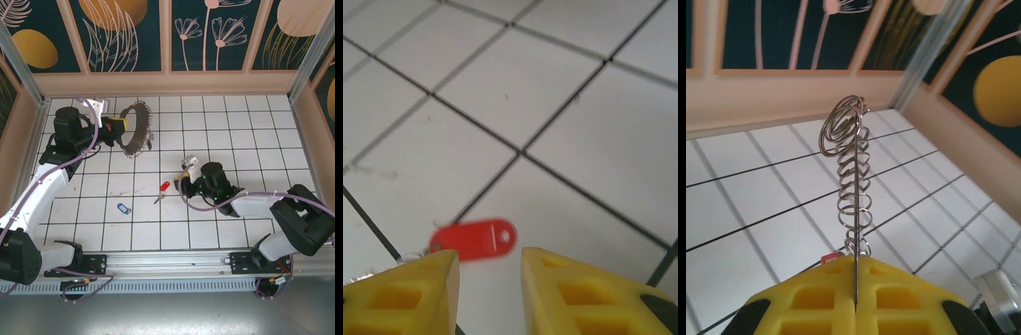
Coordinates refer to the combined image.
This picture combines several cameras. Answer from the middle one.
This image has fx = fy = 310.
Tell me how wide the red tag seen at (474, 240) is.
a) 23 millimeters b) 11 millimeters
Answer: a
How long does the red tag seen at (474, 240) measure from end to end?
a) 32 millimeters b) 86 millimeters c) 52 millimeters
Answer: c
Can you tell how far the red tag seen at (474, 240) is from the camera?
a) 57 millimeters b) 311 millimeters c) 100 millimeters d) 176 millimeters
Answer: d
